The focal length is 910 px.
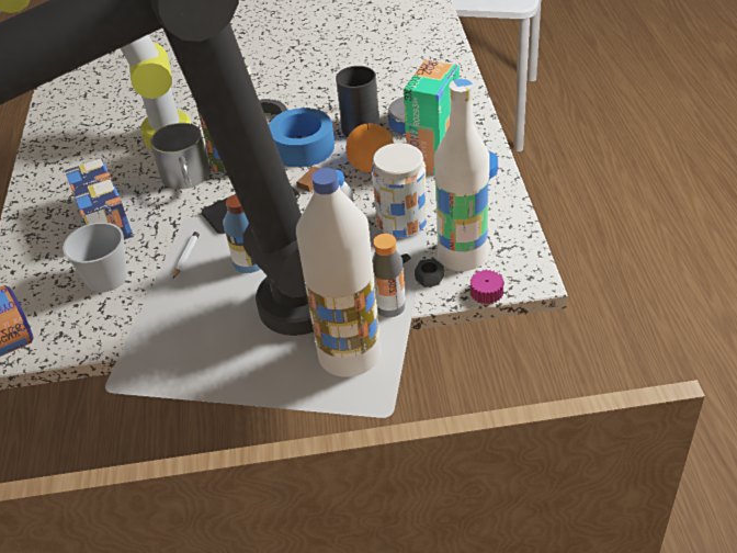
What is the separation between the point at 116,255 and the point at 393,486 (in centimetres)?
63.8

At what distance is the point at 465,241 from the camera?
1327mm

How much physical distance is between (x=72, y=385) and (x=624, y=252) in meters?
1.421

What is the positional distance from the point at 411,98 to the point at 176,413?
1026 mm

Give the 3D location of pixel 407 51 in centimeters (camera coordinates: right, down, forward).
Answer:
(7.8, -45.2, 182.9)

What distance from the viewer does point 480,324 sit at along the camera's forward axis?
223.0cm

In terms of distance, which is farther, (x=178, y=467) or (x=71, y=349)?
(x=71, y=349)

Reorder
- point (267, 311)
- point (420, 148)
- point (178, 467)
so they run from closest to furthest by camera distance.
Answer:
point (178, 467) < point (267, 311) < point (420, 148)

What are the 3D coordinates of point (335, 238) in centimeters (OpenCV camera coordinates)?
(-3.9, -4.4, 107.4)

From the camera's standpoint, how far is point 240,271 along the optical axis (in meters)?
1.403

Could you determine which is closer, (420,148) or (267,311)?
(267,311)

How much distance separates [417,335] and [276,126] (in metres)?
0.797

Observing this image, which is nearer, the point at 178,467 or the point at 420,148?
the point at 178,467

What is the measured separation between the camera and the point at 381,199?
1386 millimetres

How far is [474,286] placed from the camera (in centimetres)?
131.1

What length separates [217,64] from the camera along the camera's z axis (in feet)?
3.244

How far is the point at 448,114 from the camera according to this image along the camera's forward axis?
1.489m

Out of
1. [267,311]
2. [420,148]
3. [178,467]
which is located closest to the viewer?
[178,467]

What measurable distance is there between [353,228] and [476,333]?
117.9 cm

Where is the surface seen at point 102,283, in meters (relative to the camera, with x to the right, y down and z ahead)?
(-0.401, 0.011, 1.379)

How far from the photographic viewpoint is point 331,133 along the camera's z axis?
158.6 centimetres

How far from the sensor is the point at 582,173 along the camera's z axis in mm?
2611

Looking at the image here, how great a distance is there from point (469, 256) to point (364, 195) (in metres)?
0.250
